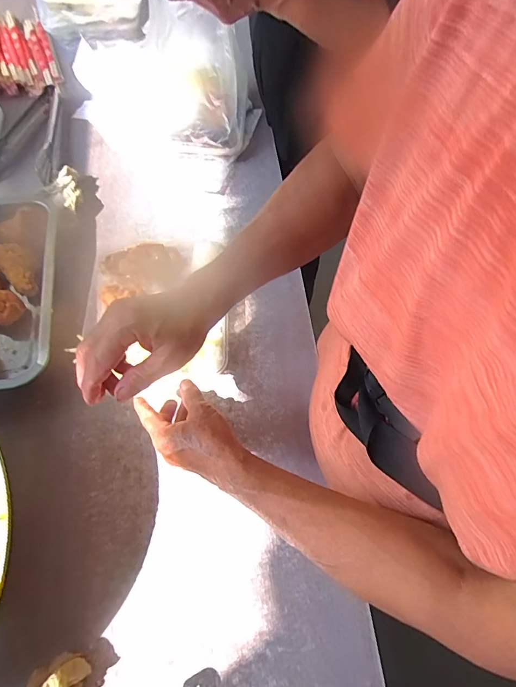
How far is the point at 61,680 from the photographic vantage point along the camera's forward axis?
0.330 m

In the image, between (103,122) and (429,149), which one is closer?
(429,149)

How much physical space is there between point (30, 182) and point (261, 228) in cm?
54.2

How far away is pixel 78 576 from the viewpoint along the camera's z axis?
0.397 m

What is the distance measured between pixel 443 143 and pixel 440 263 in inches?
2.52

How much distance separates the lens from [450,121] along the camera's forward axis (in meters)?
0.202

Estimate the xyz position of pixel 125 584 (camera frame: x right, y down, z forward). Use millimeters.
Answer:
(-138, 254, 392)

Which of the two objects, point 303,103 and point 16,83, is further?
point 16,83

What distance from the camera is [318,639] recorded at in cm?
37.5

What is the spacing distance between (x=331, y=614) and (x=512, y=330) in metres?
0.363

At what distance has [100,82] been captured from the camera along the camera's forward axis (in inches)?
30.03

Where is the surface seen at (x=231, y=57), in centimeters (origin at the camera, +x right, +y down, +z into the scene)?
(-3.7, -39.4, 55.4)

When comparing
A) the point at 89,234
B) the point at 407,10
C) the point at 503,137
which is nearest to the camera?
the point at 503,137

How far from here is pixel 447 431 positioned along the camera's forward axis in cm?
20.5

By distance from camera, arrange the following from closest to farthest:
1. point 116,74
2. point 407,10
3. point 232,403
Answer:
point 407,10 < point 232,403 < point 116,74

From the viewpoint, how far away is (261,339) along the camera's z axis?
53.0cm

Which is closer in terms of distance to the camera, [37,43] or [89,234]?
[89,234]

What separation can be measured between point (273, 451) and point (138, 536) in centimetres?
17.6

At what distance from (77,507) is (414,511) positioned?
35.8 centimetres

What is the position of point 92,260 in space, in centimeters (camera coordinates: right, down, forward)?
(-24.9, -12.3, 58.8)

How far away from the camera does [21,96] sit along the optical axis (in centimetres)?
73.6

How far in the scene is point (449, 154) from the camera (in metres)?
0.199

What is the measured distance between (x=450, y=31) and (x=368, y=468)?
0.284 meters
